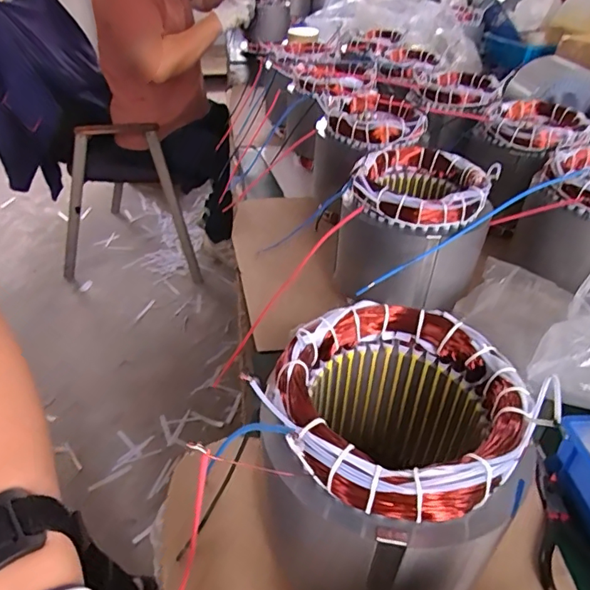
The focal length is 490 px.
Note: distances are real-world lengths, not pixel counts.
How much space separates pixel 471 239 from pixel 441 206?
120 millimetres

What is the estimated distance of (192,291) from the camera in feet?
6.409

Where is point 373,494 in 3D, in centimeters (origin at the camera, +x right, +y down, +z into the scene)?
(3.6, 9.2, 22.5)

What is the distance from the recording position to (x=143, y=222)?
245.3 centimetres

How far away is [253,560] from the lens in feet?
1.158

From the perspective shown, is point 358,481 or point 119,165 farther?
point 119,165

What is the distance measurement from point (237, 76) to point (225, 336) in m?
0.899

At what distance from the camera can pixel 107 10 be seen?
1503 millimetres

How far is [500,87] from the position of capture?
83.0cm

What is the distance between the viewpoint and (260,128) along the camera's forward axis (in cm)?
107.2

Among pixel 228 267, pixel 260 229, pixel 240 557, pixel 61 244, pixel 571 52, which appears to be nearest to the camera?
pixel 240 557

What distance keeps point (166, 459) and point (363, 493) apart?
47.75 inches

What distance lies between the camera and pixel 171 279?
2019 millimetres

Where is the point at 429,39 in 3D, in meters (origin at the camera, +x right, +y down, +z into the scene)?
(0.401, -0.760, 1.452)

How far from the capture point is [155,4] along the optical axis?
1425mm

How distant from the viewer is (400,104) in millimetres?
698

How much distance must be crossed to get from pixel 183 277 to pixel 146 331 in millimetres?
309

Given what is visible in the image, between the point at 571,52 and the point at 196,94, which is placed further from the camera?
the point at 196,94

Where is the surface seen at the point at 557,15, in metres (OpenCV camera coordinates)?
(0.920, -0.979, 1.714)

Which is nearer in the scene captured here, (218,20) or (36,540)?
(36,540)

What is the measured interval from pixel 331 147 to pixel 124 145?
4.082 ft

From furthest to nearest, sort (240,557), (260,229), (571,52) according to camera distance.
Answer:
(571,52) > (260,229) > (240,557)

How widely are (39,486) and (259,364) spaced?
281mm
